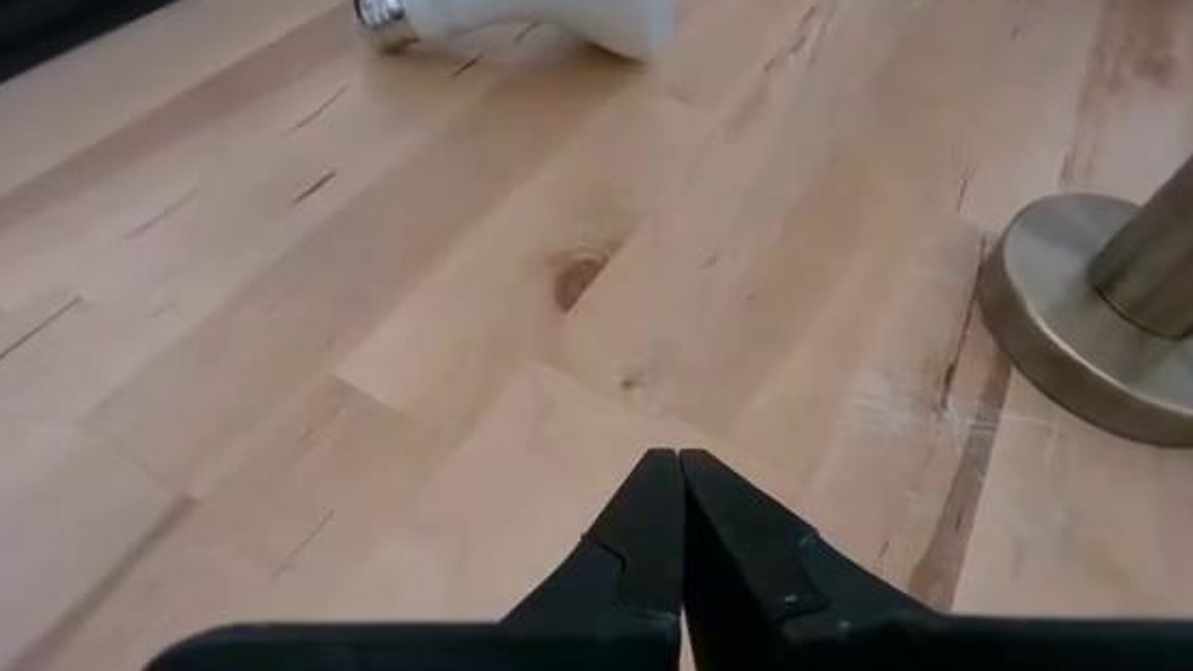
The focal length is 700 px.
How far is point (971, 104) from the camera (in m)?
0.316
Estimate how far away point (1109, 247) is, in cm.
22.5
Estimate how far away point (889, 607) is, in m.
0.061
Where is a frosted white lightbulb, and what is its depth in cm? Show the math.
Pixel: (419, 5)
Endpoints: (359, 16), (674, 16)
Size in pixels = 674 − 359 = 315 px
Physical size ≈ 12.9 cm
Depth = focal length × physical size ÷ size in pixels = 700 × 12.9 ÷ 315 = 28.7 cm
